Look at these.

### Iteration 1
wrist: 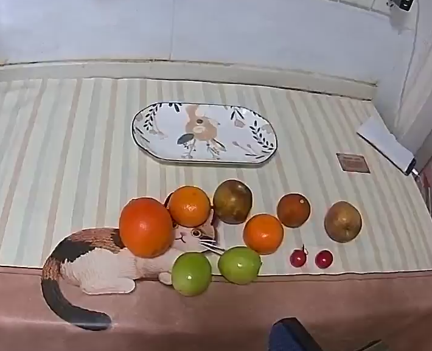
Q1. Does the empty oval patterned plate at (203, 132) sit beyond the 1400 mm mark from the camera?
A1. No.

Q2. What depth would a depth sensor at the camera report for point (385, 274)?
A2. Around 613 mm.

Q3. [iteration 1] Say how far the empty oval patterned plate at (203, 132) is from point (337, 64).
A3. Around 418 mm.

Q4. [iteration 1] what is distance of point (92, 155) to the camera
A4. Around 654 mm.


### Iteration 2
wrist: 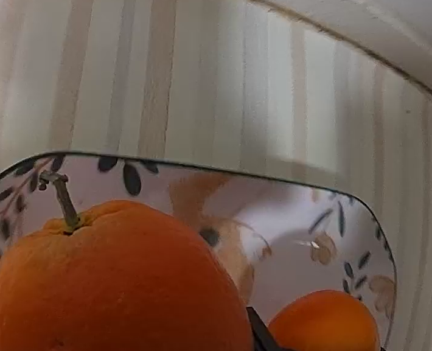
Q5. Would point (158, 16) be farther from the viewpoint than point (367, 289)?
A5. No.

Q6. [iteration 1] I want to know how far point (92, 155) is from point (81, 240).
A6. Around 181 mm.


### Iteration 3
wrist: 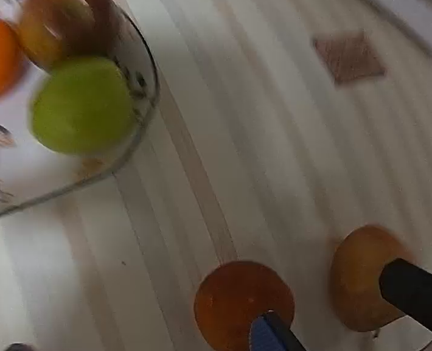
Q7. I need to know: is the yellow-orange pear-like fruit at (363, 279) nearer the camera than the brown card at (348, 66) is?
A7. Yes.

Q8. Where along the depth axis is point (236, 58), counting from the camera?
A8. Around 284 mm.

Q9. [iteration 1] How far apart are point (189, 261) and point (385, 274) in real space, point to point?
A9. Around 370 mm.

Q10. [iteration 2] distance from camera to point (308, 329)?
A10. Around 146 mm.

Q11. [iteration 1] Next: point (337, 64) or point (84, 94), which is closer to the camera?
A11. Point (84, 94).

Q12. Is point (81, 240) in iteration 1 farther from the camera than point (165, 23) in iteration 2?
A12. Yes.

